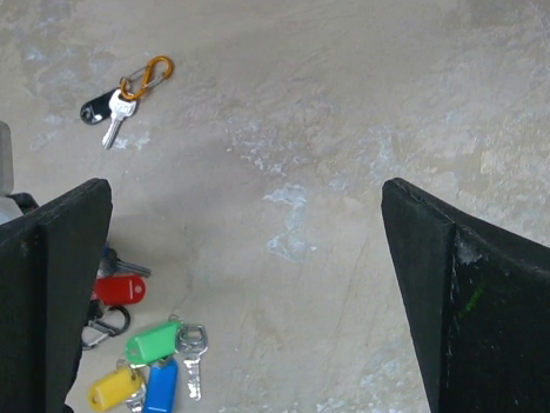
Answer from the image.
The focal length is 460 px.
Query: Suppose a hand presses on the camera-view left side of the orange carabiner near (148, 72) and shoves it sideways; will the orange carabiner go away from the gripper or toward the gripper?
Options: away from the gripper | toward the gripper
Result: toward the gripper
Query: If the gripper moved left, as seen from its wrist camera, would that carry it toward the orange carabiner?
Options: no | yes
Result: yes
